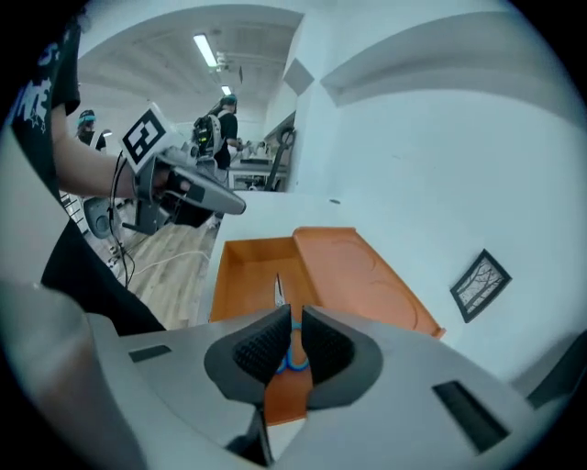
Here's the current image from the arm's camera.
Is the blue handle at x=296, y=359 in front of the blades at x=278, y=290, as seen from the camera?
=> Yes.
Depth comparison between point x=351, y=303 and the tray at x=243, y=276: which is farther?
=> The tray at x=243, y=276.
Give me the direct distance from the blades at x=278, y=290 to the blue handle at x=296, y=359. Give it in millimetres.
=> 131 millimetres.
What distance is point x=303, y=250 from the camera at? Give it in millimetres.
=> 260 millimetres.
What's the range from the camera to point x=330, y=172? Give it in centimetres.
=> 105.4 centimetres.
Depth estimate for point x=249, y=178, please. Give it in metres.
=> 1.975 metres.
